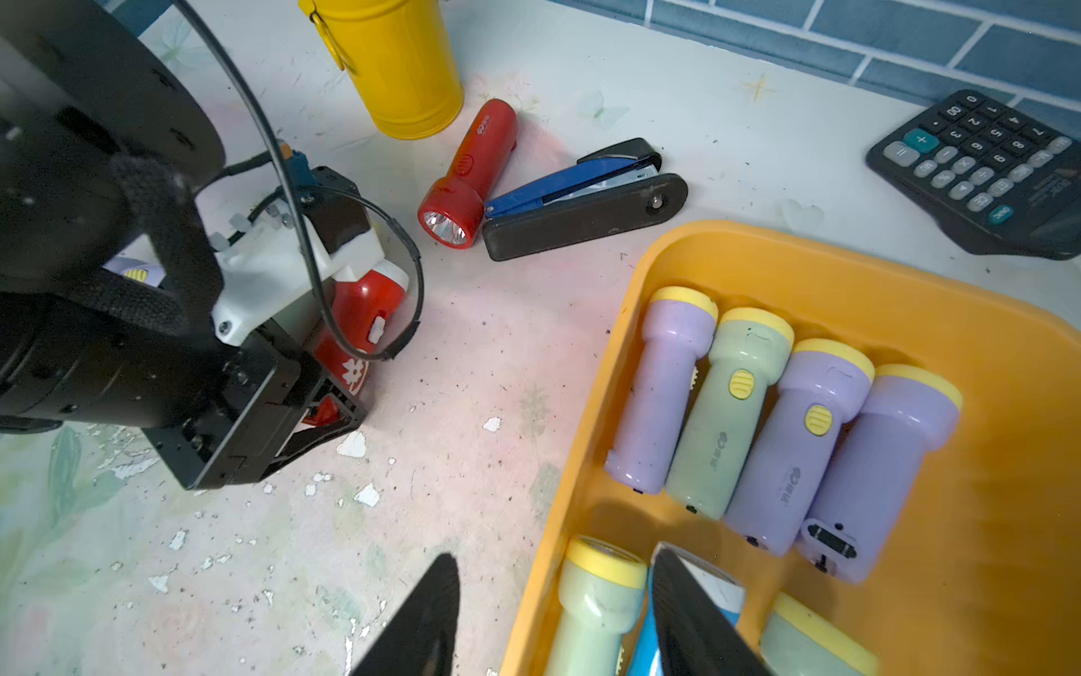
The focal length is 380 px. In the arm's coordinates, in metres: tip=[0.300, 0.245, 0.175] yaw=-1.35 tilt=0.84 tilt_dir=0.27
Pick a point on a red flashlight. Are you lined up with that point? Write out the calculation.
Red flashlight: at (452, 207)
Spot straight below the gripper: (558, 541)
Gap right in the picture: about -0.079 m
Gap up in the picture: about 0.209 m
Picture right, in the arm's axes = (cos(yaw), sin(yaw)) = (cos(-1.35), sin(-1.35)) = (0.219, -0.976)
Picture up, in the arm's axes = (-sin(yaw), cos(yaw)) = (0.976, 0.219)
Move = gap right * picture right + gap up * picture up = -0.079 * (0.219, -0.976) + 0.209 * (0.976, 0.219) = (0.187, 0.123) m
Goal = tip + move = (0.300, 0.245) + (0.187, 0.123) = (0.487, 0.368) m
Length of the move = sqrt(0.187^2 + 0.123^2) = 0.224 m
Lined up (within 0.02 m)? 0.224 >= 0.02, so no
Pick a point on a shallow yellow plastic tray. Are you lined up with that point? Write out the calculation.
Shallow yellow plastic tray: at (966, 601)
Spot straight below the gripper: (558, 541)
Gap right in the picture: about 0.233 m
Gap up in the picture: about -0.032 m
Picture right, in the arm's axes = (cos(yaw), sin(yaw)) = (cos(-1.35), sin(-1.35)) = (0.219, -0.976)
Picture up, in the arm's axes = (-sin(yaw), cos(yaw)) = (0.976, 0.219)
Move = gap right * picture right + gap up * picture up = 0.233 * (0.219, -0.976) + (-0.032) * (0.976, 0.219) = (0.020, -0.234) m
Goal = tip + move = (0.300, 0.245) + (0.020, -0.234) = (0.320, 0.011) m
Length of the move = sqrt(0.020^2 + (-0.234)^2) = 0.235 m
Lined up (within 0.02 m)? 0.235 >= 0.02, so no
